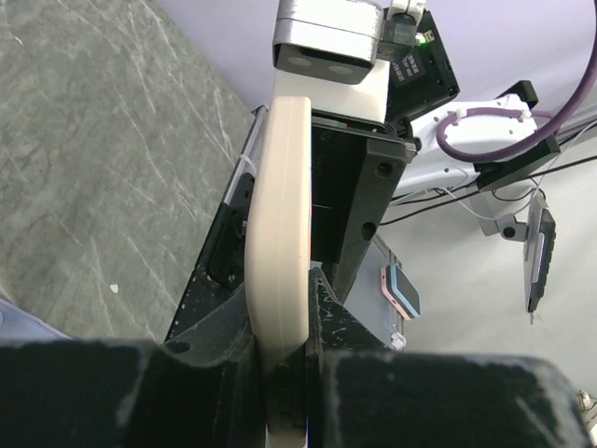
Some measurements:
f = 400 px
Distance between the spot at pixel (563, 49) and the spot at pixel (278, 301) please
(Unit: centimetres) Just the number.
76.5

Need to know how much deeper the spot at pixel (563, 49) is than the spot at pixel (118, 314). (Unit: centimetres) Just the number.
24.8

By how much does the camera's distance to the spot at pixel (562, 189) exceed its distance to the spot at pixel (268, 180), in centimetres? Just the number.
86.8

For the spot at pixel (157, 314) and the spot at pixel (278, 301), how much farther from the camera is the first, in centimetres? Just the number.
34.0

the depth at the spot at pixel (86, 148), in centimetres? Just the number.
42.3

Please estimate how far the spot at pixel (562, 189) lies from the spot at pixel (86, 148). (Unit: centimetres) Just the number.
101.3

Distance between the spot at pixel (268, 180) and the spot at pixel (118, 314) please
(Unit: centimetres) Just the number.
35.7

